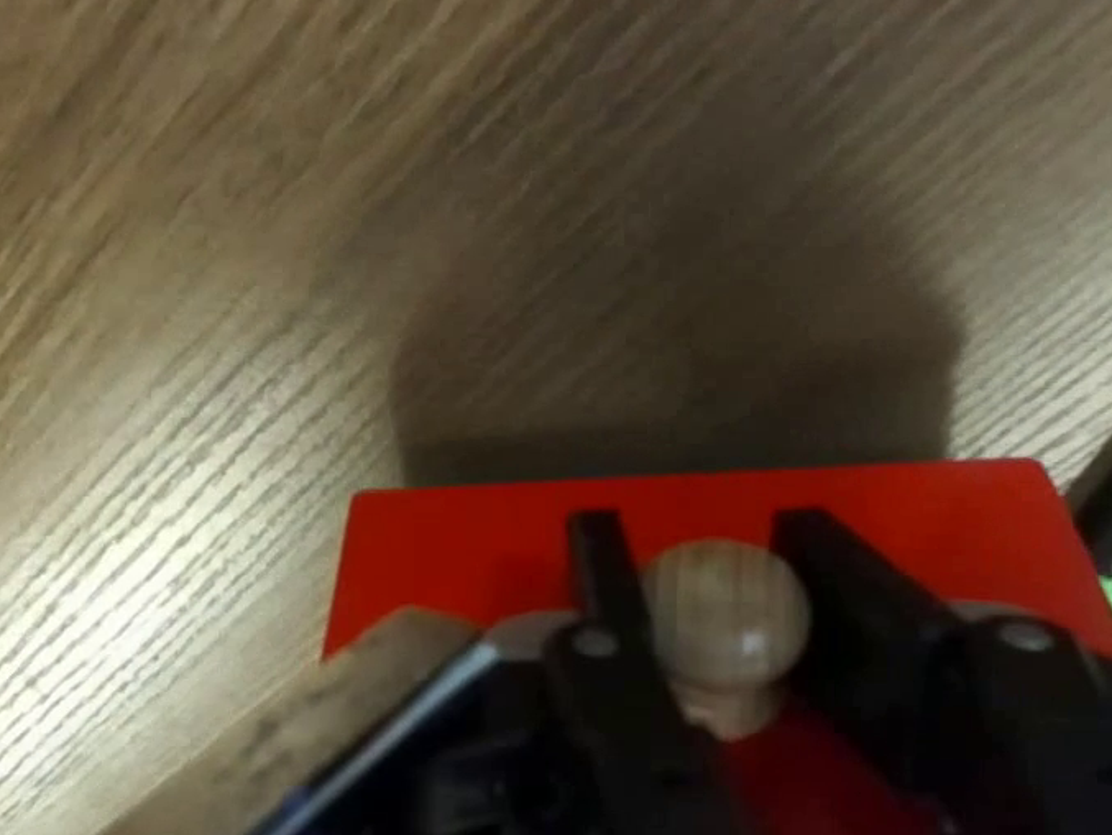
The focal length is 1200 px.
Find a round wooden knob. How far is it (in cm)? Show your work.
Position in the image: (720, 582)
Edges: (717, 540), (752, 733)
Size in pixels = √((752 − 717)² + (733 − 540)²) = 196 px
Actual size ≈ 2.6 cm
Depth = focal length × actual size / size in pixels = 1200 × 2.6 / 196 = 15.9 cm
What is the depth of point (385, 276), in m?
0.21
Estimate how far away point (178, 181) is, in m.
0.20
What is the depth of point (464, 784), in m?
0.12
